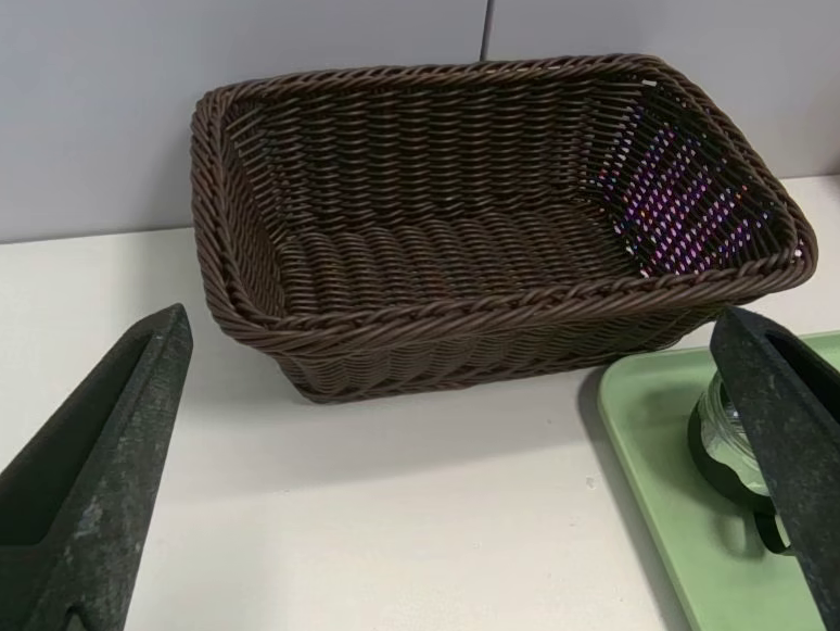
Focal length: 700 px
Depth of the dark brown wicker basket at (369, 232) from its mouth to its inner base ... 96 mm
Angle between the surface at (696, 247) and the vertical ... 14°
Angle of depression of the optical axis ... 48°
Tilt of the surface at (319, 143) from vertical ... 3°
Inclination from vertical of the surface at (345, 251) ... 88°
